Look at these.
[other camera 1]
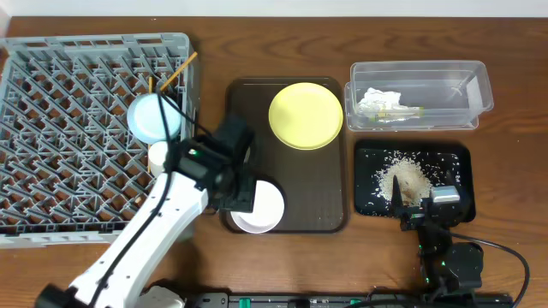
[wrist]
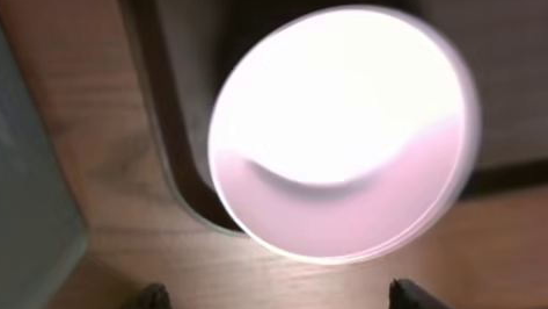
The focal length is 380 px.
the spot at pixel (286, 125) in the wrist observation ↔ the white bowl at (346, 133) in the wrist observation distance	3.3cm
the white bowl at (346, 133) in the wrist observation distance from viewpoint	20.6cm
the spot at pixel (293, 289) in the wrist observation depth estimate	25.5cm
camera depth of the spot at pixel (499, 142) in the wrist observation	22.5cm
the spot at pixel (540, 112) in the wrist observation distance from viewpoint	22.0cm
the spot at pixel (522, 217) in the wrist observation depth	24.8cm
